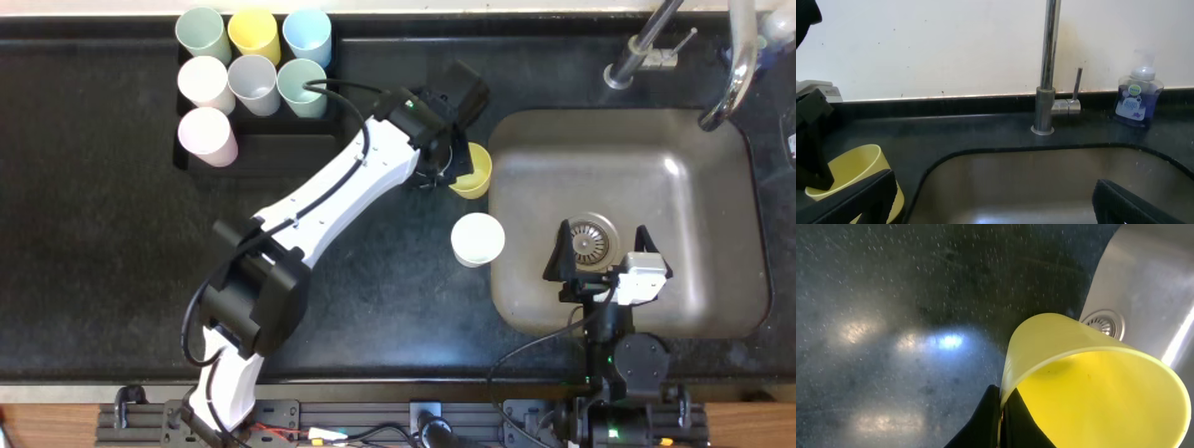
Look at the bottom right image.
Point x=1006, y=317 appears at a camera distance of 15 centimetres.
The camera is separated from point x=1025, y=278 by 14 centimetres.
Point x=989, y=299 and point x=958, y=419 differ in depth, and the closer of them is point x=989, y=299.
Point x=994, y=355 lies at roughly 16 centimetres from the camera.
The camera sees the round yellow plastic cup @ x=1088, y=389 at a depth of 14 centimetres.
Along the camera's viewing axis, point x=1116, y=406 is 12 centimetres out.
